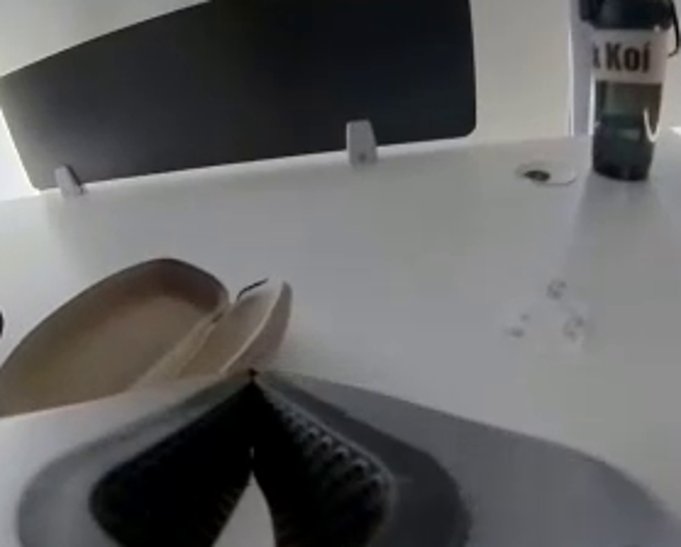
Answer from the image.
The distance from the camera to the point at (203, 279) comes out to 0.26 m.
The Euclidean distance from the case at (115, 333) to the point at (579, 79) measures 0.81 m.
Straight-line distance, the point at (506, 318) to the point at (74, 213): 0.58 m.
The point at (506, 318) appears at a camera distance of 0.25 m.
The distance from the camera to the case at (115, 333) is 0.23 m.
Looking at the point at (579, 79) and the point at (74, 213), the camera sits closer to the point at (74, 213).
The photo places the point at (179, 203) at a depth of 0.46 m.
